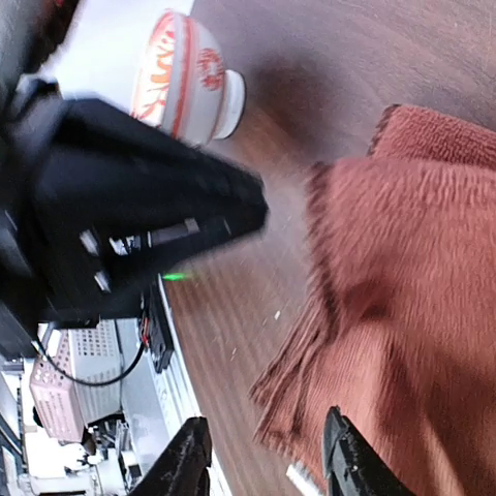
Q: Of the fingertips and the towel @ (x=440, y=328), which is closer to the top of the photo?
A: the towel @ (x=440, y=328)
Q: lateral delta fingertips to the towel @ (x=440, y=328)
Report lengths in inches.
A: right by 2.0 inches
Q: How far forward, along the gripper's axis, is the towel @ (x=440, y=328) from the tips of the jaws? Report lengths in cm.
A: ~1.1 centimeters
